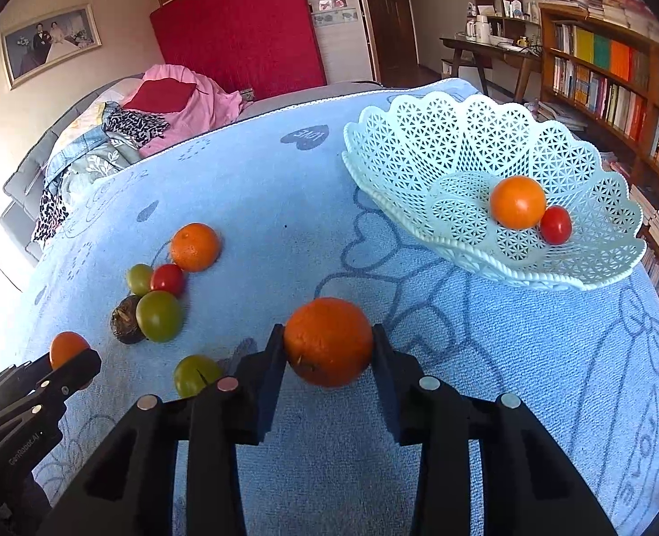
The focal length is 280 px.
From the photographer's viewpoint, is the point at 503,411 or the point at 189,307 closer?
the point at 503,411

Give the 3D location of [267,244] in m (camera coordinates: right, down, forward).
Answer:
(-0.046, -0.017, 0.201)

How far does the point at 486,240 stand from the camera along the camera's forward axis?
0.157m

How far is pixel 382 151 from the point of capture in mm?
188

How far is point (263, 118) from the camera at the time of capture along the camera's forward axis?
40.6cm

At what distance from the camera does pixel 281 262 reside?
7.37 inches

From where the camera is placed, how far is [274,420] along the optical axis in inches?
4.81

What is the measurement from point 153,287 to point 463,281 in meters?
0.208

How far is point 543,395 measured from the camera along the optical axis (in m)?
0.092

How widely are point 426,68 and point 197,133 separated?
14.038 ft

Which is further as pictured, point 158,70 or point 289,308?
point 158,70

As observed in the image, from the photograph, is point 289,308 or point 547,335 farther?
point 289,308

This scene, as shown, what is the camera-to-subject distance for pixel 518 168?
19.1cm

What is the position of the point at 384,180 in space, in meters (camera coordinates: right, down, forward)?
(0.037, -0.058, 0.175)

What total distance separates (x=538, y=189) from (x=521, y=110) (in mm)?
109

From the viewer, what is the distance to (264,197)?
241 millimetres

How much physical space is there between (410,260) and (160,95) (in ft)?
6.259

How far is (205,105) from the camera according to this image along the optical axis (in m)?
1.436

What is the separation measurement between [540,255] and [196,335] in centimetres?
23.4

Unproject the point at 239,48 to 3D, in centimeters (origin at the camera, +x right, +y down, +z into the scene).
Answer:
(-94.2, -230.8, 209.9)

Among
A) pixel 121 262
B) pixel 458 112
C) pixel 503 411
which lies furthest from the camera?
pixel 121 262

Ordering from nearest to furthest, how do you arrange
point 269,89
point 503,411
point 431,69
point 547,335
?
point 503,411 → point 547,335 → point 269,89 → point 431,69

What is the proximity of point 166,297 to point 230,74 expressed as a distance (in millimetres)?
3168
